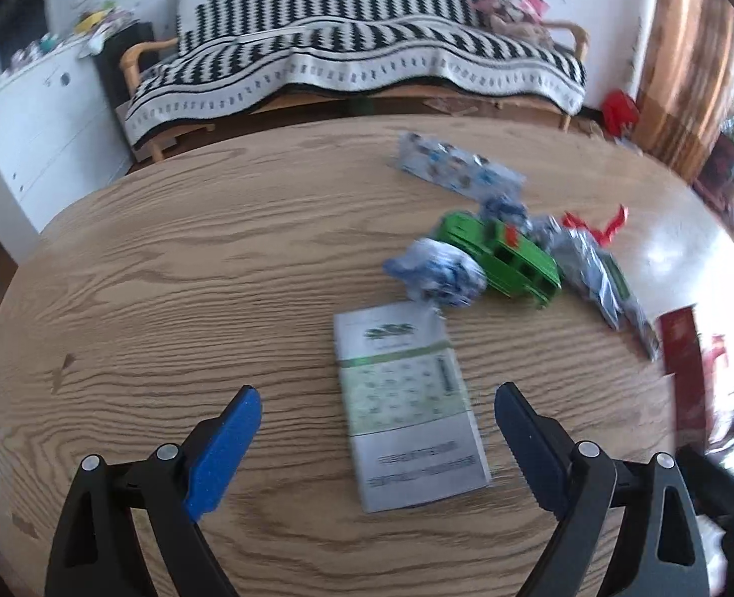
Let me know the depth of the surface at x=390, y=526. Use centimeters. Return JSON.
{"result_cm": 11.2}
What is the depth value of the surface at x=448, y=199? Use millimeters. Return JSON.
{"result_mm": 232}
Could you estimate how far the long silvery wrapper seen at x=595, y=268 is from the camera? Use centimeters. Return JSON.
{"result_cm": 16.1}
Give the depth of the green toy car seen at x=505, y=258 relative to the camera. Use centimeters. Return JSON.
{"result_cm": 15.4}
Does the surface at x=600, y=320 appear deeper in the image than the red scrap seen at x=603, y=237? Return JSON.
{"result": false}
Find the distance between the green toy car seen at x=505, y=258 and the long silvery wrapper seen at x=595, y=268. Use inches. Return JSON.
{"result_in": 2.9}
